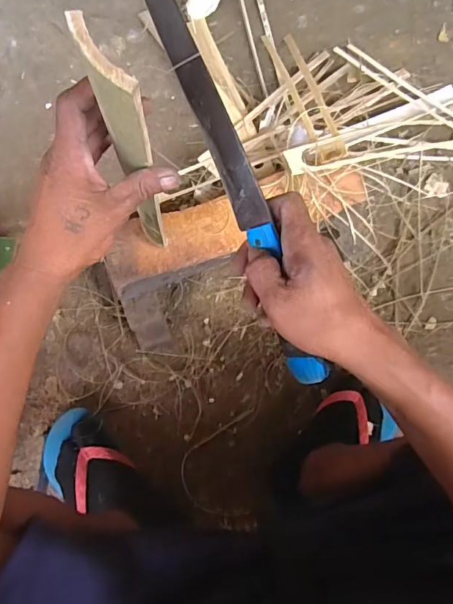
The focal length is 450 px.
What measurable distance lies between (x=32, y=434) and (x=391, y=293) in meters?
0.647

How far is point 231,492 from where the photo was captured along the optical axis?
71.1cm

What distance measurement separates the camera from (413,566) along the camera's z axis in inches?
19.19

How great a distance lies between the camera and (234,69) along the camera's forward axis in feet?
3.131

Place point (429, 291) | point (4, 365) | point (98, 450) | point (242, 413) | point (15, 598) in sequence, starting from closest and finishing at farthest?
point (4, 365) < point (15, 598) < point (98, 450) < point (242, 413) < point (429, 291)

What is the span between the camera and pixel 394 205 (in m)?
0.858

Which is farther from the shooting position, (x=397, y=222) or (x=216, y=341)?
(x=397, y=222)

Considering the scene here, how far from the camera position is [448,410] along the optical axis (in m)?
0.305

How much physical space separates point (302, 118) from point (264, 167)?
0.109m

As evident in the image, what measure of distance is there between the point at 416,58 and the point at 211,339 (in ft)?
2.661

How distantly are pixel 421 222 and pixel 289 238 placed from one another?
66.1 centimetres

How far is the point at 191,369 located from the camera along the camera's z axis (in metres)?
0.753

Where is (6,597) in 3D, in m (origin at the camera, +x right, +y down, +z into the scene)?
(-0.157, 0.207, 0.343)

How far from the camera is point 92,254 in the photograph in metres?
0.321

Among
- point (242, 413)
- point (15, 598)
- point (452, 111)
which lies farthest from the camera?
point (452, 111)

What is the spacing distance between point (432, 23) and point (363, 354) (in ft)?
3.517

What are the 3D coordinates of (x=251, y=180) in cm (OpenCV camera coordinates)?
(1.9, -9.3, 33.4)

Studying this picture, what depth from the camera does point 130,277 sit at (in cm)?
66.4

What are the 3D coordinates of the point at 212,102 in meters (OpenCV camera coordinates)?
(-0.011, -0.152, 0.330)

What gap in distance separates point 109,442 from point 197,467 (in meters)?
0.139

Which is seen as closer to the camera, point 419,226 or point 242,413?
point 242,413

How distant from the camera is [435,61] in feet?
3.293
